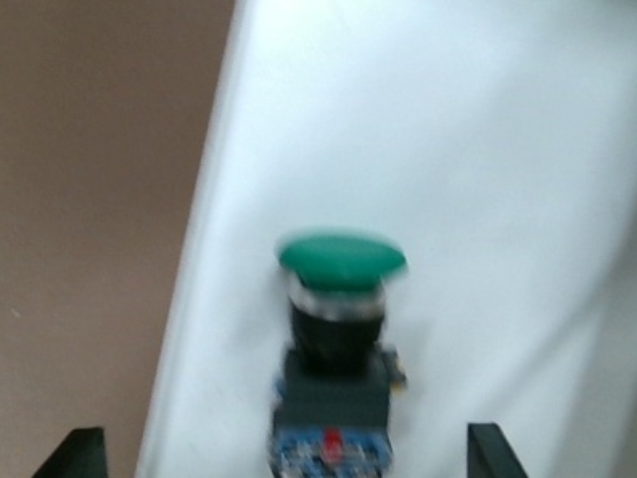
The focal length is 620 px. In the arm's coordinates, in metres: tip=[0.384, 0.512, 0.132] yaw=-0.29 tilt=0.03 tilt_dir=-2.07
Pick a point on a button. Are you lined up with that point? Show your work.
Button: pixel (336, 362)
Going straight down, the gripper lands at: (300, 320)
Error right in the image ≈ 0.015 m
Error up in the image ≈ -0.019 m
Image right, in the arm's axes = (cos(yaw), sin(yaw)) = (cos(-0.29), sin(-0.29)) = (0.958, -0.286)
Image up, in the arm's axes = (-sin(yaw), cos(yaw)) = (0.286, 0.958)
Move = error right × image right + error up × image up = 0.015 × (0.958, -0.286) + (-0.019) × (0.286, 0.958) = (0.009, -0.022) m
New position = tip + move = (0.384, 0.512) + (0.009, -0.022) = (0.393, 0.490) m
Length of the move = √(0.009² + (-0.022)²) = 0.024 m
Lined up (within 0.02 m)? 0.024 ≥ 0.02, so no
